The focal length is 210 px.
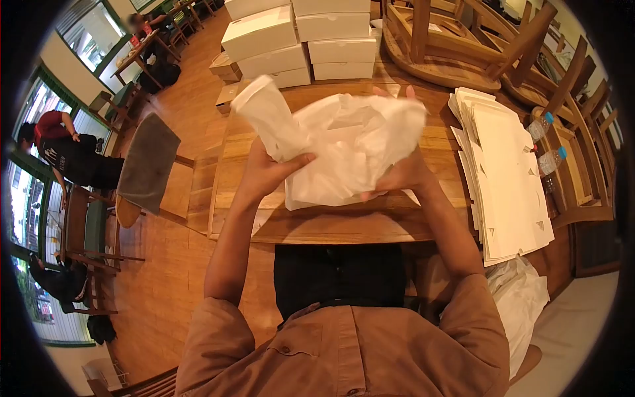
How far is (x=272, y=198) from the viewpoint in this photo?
419 mm

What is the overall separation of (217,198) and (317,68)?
42.1 cm

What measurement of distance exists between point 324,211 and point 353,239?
78mm

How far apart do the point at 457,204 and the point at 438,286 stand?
346mm

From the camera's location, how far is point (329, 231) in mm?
386

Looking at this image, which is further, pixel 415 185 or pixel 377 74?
pixel 377 74

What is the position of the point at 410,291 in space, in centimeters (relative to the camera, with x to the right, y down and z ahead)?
(31.3, 32.5, 58.9)

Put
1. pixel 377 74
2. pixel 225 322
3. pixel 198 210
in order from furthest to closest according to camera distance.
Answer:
pixel 198 210
pixel 377 74
pixel 225 322

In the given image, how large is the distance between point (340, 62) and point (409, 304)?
0.877 meters

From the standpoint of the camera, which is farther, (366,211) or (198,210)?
(198,210)

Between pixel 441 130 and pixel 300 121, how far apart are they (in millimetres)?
375

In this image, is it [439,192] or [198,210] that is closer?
[439,192]

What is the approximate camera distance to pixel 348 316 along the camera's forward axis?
0.326 m

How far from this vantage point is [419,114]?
0.143 m

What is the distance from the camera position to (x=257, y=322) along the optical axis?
1.077 meters

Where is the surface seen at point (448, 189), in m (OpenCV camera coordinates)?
(0.290, -0.016, 0.390)

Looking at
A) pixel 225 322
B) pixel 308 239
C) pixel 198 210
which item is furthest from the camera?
pixel 198 210

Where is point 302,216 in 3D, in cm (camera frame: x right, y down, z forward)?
(-3.0, 3.9, 40.0)

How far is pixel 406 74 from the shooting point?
498mm

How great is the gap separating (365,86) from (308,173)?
1.195ft

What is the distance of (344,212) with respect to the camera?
395 millimetres

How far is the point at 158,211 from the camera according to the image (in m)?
0.644

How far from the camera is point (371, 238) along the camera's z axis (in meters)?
0.374
